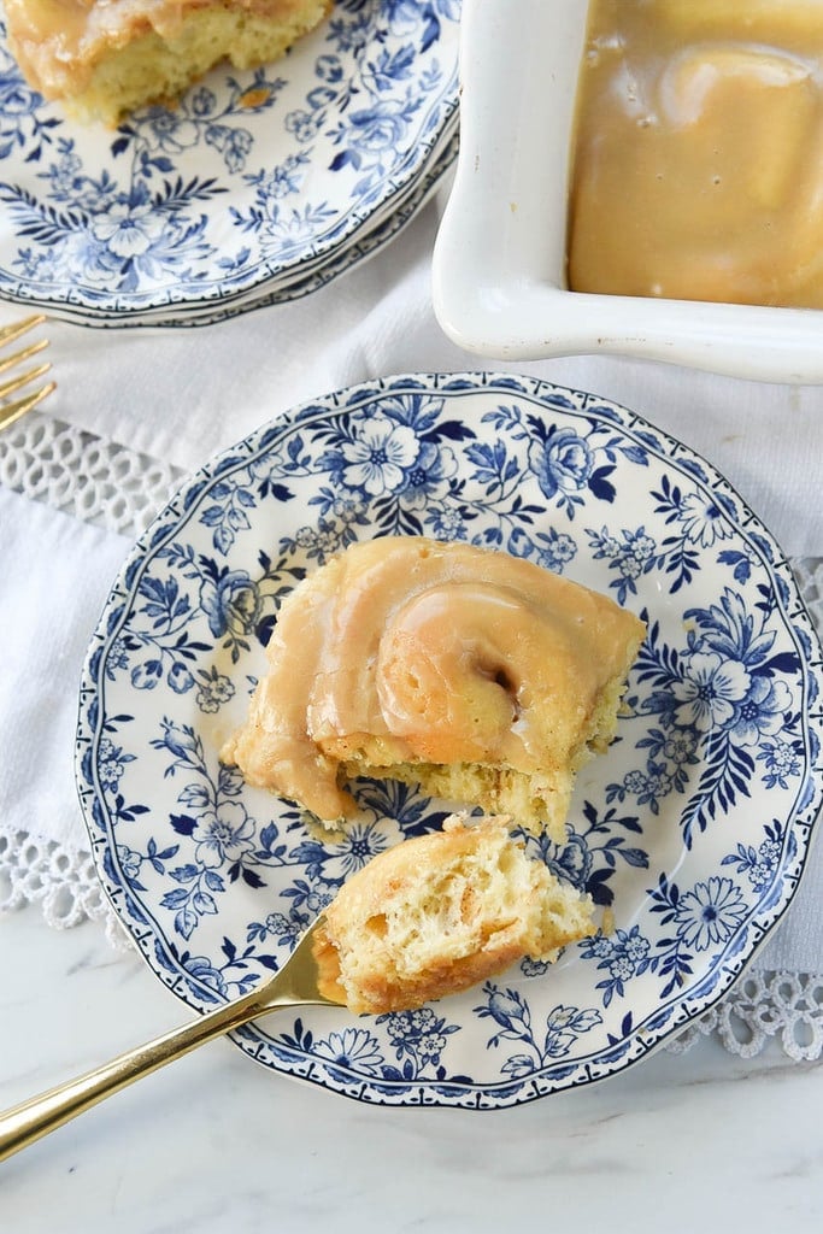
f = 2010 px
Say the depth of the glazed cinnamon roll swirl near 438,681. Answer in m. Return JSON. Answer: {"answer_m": 0.452}
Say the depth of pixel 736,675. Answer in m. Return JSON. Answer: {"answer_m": 0.471}
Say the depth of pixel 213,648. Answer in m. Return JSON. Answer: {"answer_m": 0.491}
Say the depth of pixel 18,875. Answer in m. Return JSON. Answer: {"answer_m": 0.499}
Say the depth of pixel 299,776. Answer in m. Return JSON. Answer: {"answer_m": 0.465}
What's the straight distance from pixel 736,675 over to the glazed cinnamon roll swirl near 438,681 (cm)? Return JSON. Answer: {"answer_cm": 7.3}
